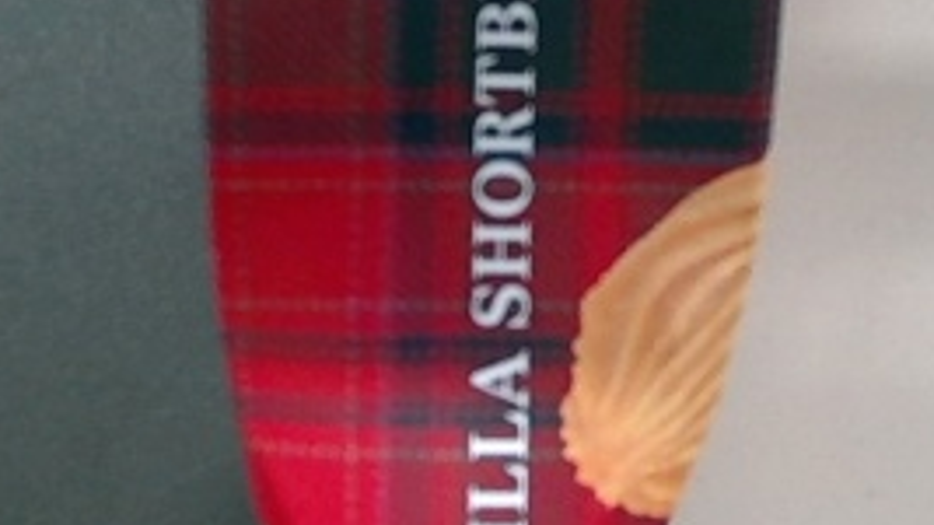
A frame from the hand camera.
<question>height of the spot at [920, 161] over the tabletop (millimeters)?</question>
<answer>0</answer>
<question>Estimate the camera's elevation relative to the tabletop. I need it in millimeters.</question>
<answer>219</answer>
